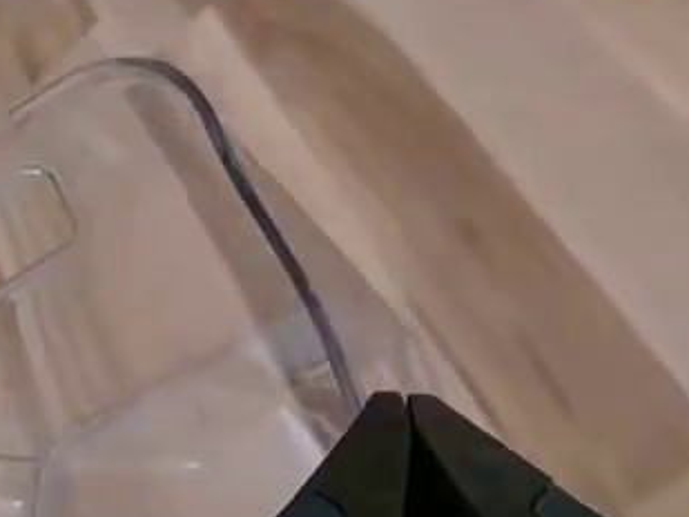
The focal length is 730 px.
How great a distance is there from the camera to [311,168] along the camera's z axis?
0.245m

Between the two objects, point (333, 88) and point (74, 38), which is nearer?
point (333, 88)

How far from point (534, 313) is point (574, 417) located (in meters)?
0.030

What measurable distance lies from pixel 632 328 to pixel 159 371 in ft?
0.496

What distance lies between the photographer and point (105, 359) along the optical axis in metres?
0.259

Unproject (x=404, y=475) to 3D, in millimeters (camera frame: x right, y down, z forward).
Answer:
(7, 24, 78)

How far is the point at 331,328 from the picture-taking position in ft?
0.731

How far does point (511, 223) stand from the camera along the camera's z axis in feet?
0.681

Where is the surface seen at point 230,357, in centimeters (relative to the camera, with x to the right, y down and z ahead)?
(-3.7, 3.2, 23.6)

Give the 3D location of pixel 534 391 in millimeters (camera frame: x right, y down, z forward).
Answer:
(50, 35, 191)

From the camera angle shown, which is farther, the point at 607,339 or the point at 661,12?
the point at 661,12

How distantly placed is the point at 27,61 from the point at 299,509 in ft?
1.047

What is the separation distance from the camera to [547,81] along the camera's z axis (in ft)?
0.710

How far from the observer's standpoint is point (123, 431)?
24.6cm

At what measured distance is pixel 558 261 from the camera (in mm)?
198

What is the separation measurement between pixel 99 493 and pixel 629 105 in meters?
0.207

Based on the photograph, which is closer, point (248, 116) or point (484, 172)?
point (484, 172)

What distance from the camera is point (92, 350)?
0.263 metres

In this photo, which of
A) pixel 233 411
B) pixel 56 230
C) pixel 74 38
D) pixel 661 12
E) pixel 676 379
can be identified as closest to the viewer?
pixel 676 379

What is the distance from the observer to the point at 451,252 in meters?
0.213

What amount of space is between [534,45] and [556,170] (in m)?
0.042

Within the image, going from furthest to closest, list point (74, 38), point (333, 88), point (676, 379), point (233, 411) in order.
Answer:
point (74, 38) → point (333, 88) → point (233, 411) → point (676, 379)

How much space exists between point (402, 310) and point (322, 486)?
14.2 centimetres
